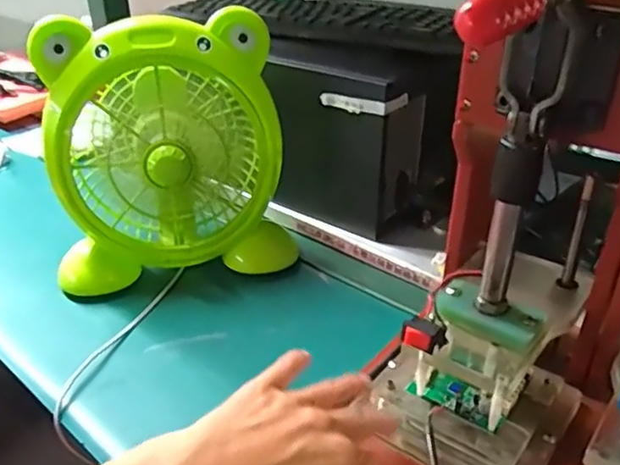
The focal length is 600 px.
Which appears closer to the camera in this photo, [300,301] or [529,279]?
[529,279]

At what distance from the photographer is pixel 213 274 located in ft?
2.208

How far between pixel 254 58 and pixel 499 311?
14.91 inches

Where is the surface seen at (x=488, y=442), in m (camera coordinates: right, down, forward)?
(0.100, 0.118, 0.335)

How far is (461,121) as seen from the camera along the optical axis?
36.4 cm

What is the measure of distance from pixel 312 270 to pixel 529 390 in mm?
338

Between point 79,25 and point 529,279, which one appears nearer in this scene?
point 529,279

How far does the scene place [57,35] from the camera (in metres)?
0.560

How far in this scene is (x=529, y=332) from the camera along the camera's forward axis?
0.341 m

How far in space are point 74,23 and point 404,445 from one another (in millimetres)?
469

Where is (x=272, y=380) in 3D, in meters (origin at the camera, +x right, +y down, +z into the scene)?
(-0.019, 0.076, 0.305)

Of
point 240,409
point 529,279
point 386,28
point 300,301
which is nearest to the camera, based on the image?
point 240,409

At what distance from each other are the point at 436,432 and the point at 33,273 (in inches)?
33.15

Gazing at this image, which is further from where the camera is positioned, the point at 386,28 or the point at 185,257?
the point at 386,28

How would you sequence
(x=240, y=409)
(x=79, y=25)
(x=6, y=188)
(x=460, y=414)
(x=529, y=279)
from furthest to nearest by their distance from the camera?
(x=6, y=188)
(x=79, y=25)
(x=529, y=279)
(x=460, y=414)
(x=240, y=409)

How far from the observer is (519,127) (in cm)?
29.9

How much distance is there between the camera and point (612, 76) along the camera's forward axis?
11.96 inches

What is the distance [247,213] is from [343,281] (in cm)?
12.8

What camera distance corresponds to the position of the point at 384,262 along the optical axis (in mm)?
672

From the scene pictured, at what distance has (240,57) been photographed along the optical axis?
1.976 feet

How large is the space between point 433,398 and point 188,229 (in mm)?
431

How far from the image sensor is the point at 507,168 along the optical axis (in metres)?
0.313

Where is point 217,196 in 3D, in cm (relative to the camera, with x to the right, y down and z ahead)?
(-11.0, -4.2, 71.6)
